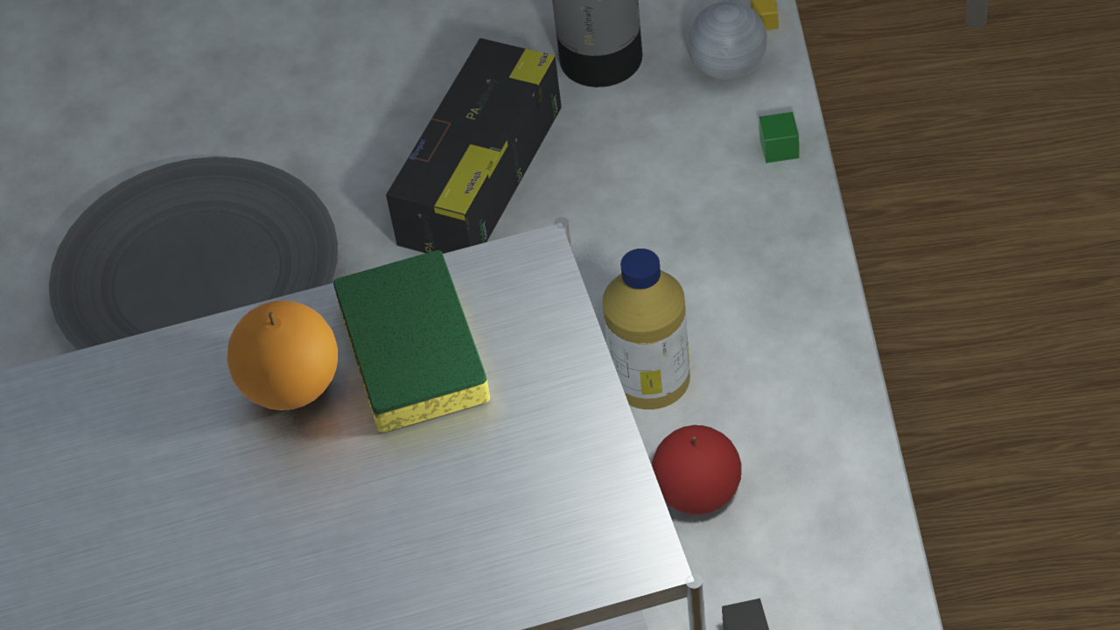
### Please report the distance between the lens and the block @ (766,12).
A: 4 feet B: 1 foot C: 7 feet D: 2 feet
C

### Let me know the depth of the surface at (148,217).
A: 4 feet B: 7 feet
B

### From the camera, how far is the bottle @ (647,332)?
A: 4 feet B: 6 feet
B

